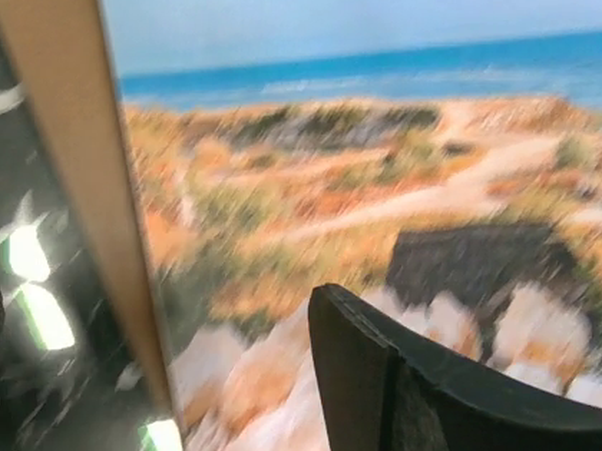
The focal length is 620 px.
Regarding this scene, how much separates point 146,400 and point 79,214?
0.06 metres

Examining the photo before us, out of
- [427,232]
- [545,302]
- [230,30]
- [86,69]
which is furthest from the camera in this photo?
[545,302]

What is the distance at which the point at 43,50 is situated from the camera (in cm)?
17.4

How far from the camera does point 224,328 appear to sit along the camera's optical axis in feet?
0.64

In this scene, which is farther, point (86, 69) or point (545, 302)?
point (545, 302)

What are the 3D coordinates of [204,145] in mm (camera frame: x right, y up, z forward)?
(-31, 25, 196)

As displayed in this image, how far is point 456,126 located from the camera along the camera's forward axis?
24.5 cm

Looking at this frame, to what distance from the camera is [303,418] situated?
0.681 feet

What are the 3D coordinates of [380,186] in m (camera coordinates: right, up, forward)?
(0.027, 0.014, 0.227)

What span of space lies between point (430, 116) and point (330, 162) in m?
0.05

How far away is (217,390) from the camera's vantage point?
19.3cm

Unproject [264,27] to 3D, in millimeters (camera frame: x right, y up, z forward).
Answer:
(-13, 66, 209)

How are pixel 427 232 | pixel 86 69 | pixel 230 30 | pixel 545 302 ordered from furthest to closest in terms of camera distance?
pixel 545 302
pixel 427 232
pixel 230 30
pixel 86 69

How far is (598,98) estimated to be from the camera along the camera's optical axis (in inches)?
11.11

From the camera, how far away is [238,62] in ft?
0.67

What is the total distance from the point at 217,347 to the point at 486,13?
16.6 centimetres

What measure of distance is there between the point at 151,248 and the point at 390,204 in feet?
0.29

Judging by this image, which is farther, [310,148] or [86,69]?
[310,148]

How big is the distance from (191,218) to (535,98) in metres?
0.15

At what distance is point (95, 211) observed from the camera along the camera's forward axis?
18.0cm

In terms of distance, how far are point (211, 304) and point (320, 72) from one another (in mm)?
88

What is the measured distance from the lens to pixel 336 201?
21.8cm

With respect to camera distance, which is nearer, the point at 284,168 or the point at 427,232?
the point at 284,168
